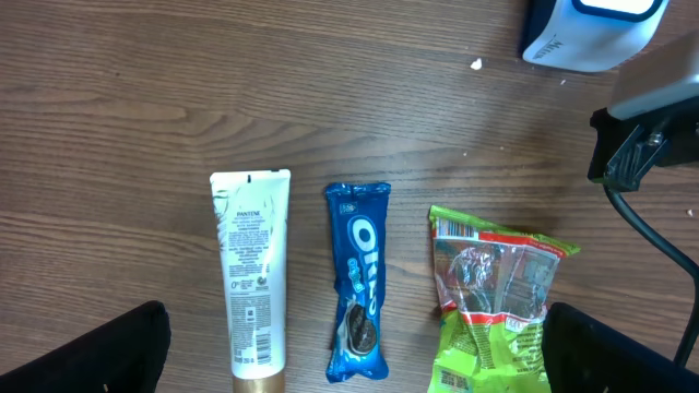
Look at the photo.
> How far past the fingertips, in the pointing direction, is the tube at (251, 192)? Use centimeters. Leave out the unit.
23.6
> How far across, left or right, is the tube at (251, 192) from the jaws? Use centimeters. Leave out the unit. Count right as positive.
-9.5
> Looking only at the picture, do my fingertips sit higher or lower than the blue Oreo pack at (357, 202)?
lower
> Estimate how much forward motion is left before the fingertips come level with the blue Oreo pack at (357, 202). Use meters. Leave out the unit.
0.222
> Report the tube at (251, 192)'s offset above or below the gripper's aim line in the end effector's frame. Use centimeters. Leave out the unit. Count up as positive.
-7.3
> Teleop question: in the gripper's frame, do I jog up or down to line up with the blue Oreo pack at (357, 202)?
down
